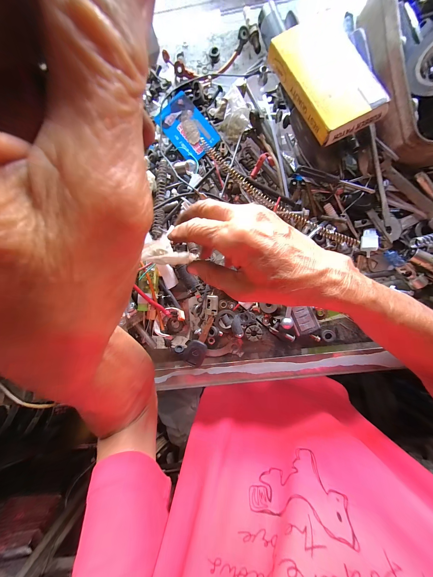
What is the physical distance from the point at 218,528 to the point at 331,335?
0.769 feet

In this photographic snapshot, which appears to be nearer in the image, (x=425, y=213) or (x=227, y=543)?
(x=227, y=543)

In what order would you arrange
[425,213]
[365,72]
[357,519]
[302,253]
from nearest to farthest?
[302,253]
[357,519]
[365,72]
[425,213]

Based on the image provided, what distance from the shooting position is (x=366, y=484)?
18.5cm

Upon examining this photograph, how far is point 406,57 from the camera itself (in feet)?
0.691

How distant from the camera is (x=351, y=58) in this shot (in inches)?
8.42

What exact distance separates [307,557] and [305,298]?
203 mm

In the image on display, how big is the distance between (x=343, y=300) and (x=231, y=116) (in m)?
0.280

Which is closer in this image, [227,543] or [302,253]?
[302,253]

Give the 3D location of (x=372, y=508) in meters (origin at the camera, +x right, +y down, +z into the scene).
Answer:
(0.139, 0.195, 0.173)

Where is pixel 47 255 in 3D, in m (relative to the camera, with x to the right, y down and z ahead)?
(-0.037, -0.007, 0.043)

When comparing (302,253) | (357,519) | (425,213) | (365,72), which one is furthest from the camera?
(425,213)

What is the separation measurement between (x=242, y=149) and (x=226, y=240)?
220 millimetres

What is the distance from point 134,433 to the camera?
0.201 meters

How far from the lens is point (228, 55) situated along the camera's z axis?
0.282 meters

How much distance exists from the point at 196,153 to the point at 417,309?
1.014 feet

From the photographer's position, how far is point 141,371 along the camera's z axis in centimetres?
19.0

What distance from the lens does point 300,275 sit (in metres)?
0.137

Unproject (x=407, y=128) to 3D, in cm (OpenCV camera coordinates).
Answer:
(21.1, -17.7, 21.4)

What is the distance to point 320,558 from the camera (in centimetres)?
15.3

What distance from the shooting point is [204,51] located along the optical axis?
0.285 meters

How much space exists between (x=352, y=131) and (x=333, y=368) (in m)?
0.291

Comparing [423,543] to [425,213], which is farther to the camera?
[425,213]
